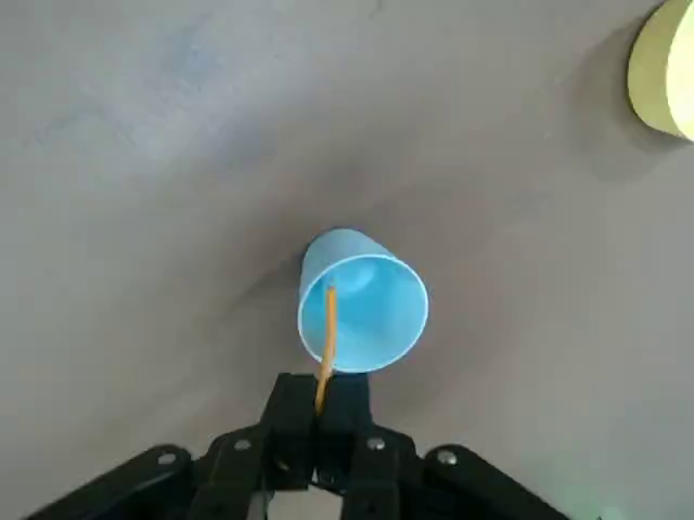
What's the distance from my viewpoint to the blue cup located at (361, 300) (cm)? A rough figure will do. Just the number.

31

Could you work out the distance between the blue cup located at (361, 300) and pixel (191, 326) (cm)? A rough figure will do. Just the number.

12

For this image, determine the depth of pixel (273, 451). Answer in cm. A rough figure will do. Just the number.

11

From this vantage point, how far off is pixel (386, 275) (cm)? A rough figure will do. Just the number.

30

What distance is there between pixel (611, 275) and pixel (91, 142) (cm)? A rough figure will do. Just the number.

42

How far does pixel (611, 275) lie from the point of view of this shot (cm)? A rough figure will do. Just the number.

38

